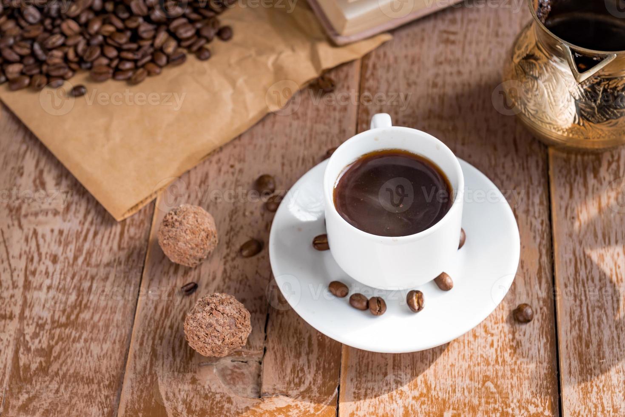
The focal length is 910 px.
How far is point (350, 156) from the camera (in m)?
0.44
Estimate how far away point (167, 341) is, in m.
0.49
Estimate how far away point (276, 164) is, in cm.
54.3
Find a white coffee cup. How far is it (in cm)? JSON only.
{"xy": [399, 249], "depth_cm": 41.3}
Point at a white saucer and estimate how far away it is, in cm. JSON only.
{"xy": [399, 321], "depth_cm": 43.9}
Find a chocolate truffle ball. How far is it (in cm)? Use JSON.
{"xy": [217, 325], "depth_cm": 45.1}
